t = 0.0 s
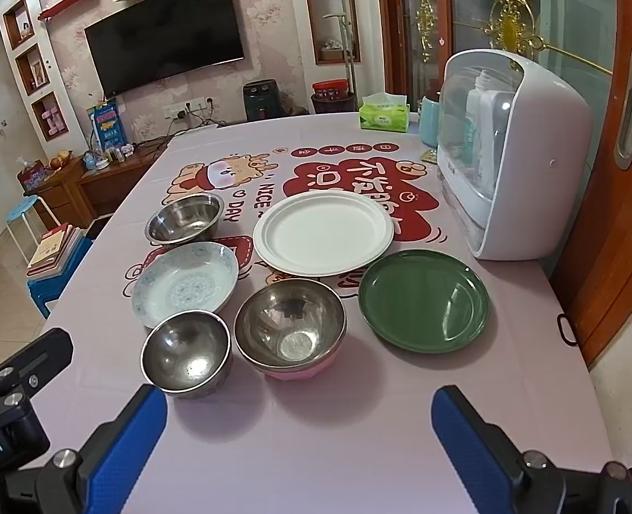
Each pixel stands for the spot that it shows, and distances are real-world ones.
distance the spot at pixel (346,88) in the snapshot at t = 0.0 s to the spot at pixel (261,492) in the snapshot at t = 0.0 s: 1992 millimetres
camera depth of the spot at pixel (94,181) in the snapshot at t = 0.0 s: 2051 millimetres
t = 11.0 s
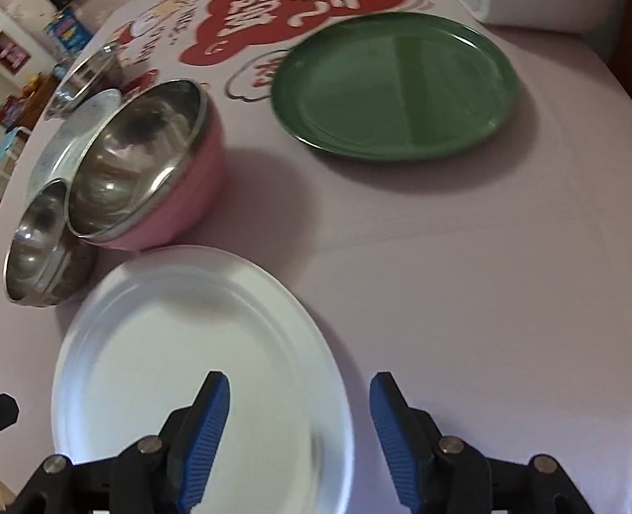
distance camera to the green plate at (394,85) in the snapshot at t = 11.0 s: 215 millimetres
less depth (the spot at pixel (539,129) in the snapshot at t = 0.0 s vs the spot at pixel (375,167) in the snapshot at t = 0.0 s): the spot at pixel (539,129) in the snapshot at t = 0.0 s
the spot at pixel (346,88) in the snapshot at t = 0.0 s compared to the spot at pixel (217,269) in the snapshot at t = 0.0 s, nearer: the spot at pixel (217,269) in the snapshot at t = 0.0 s
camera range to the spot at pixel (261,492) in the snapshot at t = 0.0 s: 267 millimetres
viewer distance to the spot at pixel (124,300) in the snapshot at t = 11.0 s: 196 millimetres
